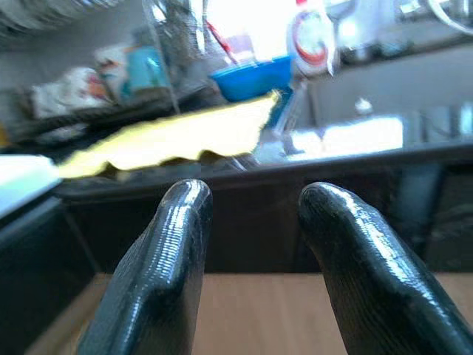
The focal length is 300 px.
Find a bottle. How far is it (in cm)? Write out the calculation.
Location: (311, 32)
Opposite edges: (287, 38), (335, 38)
Span in the image = 335 - 287 = 48 px
Real span ≈ 9.6 cm
Depth = focal length * real span / span in the image = 300 * 9.6 / 48 = 60.0 cm
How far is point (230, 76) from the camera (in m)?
0.509
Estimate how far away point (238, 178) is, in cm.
23.8
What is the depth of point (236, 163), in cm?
25.5
